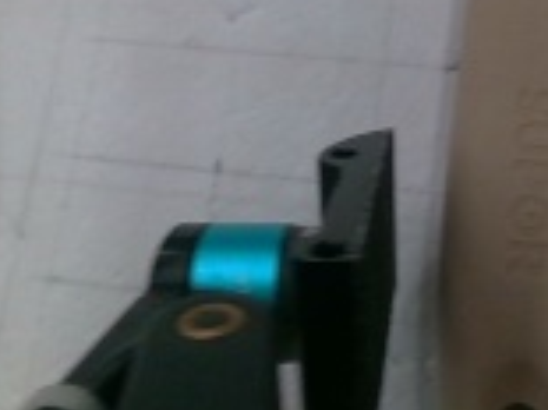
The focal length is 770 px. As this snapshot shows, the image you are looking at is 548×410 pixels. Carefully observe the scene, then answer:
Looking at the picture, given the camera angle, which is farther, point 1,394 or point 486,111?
point 1,394

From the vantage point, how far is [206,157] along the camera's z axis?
12.5 centimetres

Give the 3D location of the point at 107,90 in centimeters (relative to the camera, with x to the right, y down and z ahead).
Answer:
(-2.6, -1.9, 13.2)

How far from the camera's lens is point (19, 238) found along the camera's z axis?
132mm

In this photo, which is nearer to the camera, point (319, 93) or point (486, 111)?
point (486, 111)

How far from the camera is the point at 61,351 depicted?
5.00 inches

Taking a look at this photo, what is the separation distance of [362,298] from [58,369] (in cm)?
7.0

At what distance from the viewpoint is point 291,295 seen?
74mm

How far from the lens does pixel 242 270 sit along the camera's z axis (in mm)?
76

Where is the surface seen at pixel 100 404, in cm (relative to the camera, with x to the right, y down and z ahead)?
(-1.3, 1.6, 6.7)

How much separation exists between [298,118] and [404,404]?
46 millimetres

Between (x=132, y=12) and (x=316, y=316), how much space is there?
0.261 feet

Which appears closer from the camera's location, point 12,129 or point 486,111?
point 486,111

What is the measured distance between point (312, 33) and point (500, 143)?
0.048 m

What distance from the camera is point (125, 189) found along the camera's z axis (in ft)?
0.422

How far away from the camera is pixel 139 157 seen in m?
0.129

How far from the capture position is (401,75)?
0.118 meters

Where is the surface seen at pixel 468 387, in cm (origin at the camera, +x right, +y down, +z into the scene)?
(2.1, 2.0, 8.4)

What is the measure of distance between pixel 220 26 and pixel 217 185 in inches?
1.04

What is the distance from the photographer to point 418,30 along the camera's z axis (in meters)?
0.118
